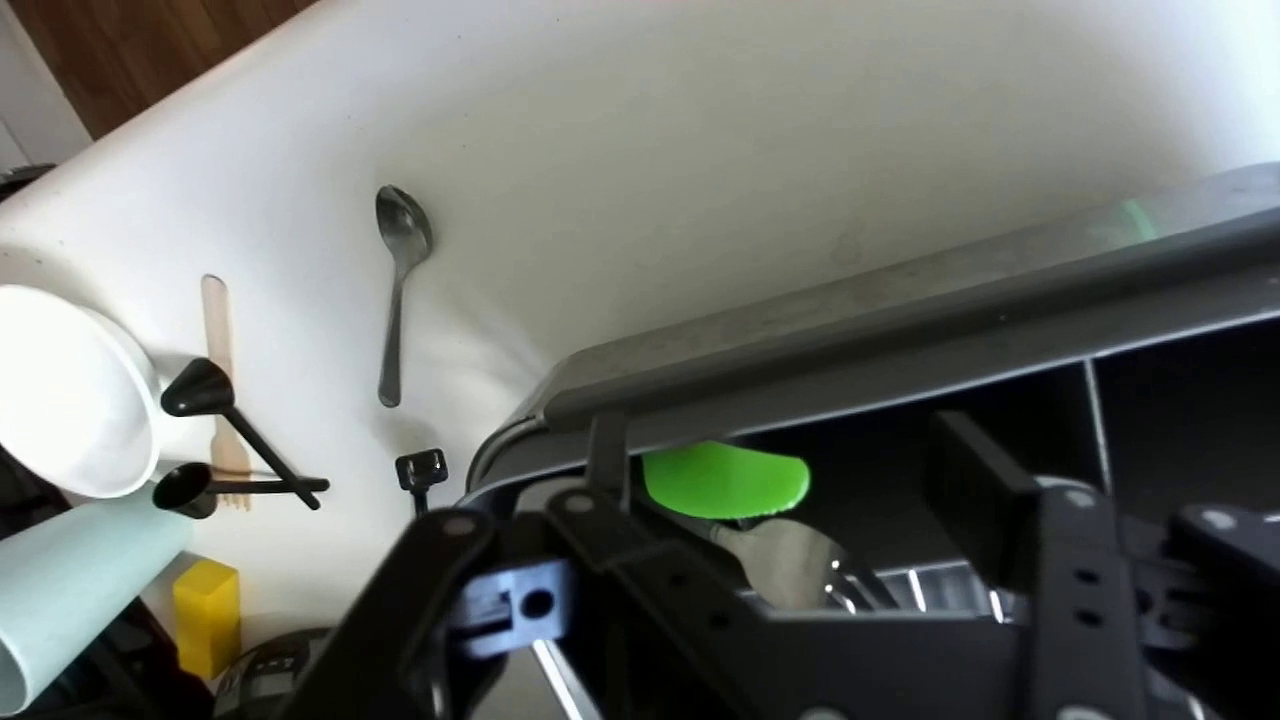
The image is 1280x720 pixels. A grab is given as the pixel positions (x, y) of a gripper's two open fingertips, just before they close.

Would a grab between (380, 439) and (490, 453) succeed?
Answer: Yes

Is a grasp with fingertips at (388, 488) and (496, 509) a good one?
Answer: No

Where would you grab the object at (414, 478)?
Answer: [[402, 450], [469, 455]]

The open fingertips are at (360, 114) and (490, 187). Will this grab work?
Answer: No

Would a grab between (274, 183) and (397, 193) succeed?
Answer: No

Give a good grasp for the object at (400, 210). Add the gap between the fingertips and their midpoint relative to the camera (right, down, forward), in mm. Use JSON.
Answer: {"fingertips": [[350, 189], [462, 213]], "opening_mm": 60, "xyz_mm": [-117, -80, 359]}

